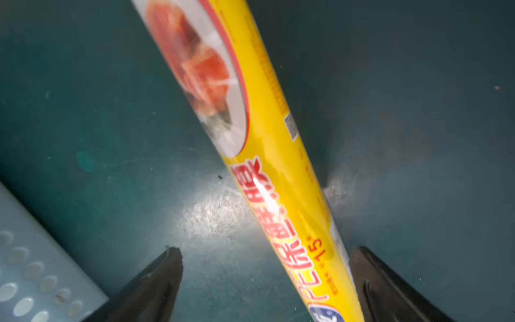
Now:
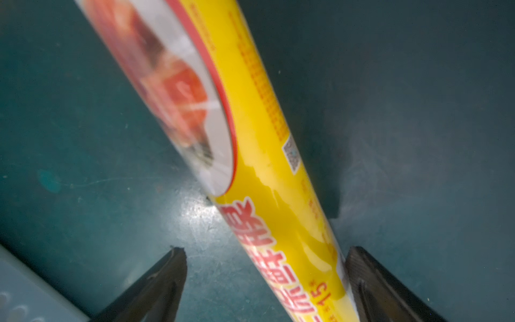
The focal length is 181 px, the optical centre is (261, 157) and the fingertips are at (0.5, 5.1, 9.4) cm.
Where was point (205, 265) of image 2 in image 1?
[215, 243]
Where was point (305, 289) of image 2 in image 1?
[303, 243]
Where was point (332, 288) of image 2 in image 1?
[327, 246]
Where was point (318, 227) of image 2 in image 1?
[313, 190]
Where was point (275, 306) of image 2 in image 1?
[278, 285]
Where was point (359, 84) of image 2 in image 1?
[346, 76]
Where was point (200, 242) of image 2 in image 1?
[211, 220]
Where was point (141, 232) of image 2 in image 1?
[160, 210]
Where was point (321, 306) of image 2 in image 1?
[317, 261]
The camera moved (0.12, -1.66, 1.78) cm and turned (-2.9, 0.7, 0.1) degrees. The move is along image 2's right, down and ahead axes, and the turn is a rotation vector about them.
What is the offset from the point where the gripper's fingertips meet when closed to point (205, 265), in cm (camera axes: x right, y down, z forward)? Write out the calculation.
Match in image 1: (215, 243)
Lens distortion: small
Without the rotation = (215, 243) rotated by (2.9, -0.7, -0.1) degrees = (214, 232)
Disparity in y = 232 - 265 = -33 px
Pixels from centre = 232 - 157 = 75 px
Depth = (focal length * move down - pixels from centre * move ahead) / disparity = (181 * (-1.66) - 75 * 1.78) / (-33) = (-300.46 - 133.5) / (-33) = -433.96 / (-33) = 13.2 cm
Right of the camera: about -4.1 cm
Down from the camera: about 7.4 cm
From the fingertips = (right, down, depth) - fingertips = (-4.1, 7.4, 13.2) - (0.5, 5.1, 9.4) = (-4.6, 2.3, 3.8) cm
Between the fingers? no
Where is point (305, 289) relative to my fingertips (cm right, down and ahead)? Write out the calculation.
Match in image 1: (303, 243)
Lens distortion: small
Without the rotation = (303, 243) rotated by (2.9, -0.7, -0.1) degrees = (300, 232)
Disparity in y = 232 - 289 = -57 px
Pixels from centre = 232 - 157 = 75 px
Depth = (focal length * move down - pixels from centre * move ahead) / disparity = (181 * (-1.66) - 75 * 1.78) / (-57) = (-300.46 - 133.5) / (-57) = -433.96 / (-57) = 7.6 cm
Right of the camera: about 1.8 cm
Down from the camera: about 5.2 cm
From the fingertips = (right, down, depth) - fingertips = (1.8, 5.2, 7.6) - (0.5, 5.1, 9.4) = (1.3, 0.1, -1.8) cm
Between the fingers? yes
